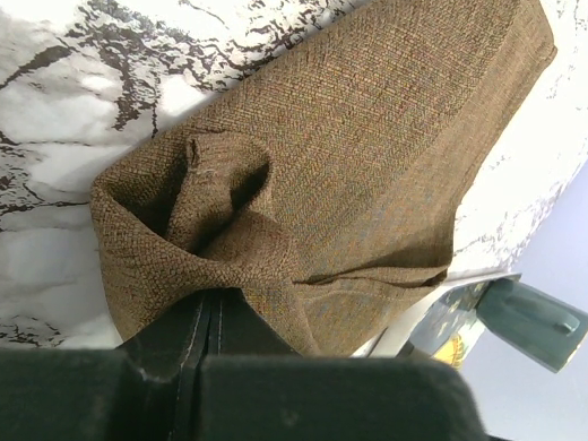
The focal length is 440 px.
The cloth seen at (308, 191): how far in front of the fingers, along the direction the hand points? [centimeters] 2.6 cm
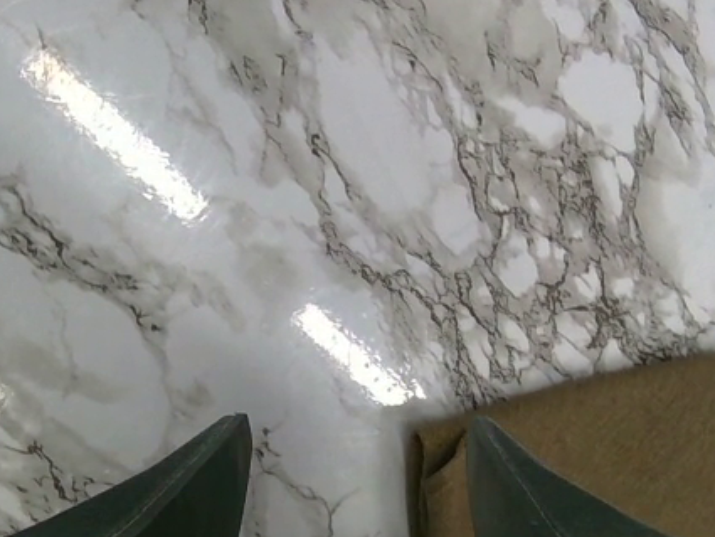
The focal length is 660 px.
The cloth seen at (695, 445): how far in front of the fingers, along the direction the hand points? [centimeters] 12.8 cm
